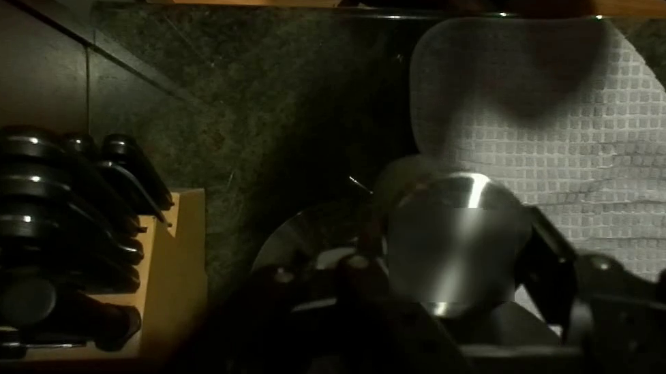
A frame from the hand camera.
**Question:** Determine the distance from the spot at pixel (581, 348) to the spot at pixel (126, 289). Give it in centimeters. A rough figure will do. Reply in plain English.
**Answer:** Around 26 cm, point to point.

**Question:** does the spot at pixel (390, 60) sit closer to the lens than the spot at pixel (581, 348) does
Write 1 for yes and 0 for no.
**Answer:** 0

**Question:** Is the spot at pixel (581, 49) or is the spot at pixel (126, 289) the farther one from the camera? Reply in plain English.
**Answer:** The spot at pixel (581, 49) lies farther out.

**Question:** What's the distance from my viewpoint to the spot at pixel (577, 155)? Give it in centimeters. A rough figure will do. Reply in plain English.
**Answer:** 53 cm, roughly.

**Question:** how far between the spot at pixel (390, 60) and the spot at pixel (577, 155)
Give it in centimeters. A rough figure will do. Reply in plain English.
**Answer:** Just about 23 cm.

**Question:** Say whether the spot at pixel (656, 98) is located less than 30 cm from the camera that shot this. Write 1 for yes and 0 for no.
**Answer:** 0

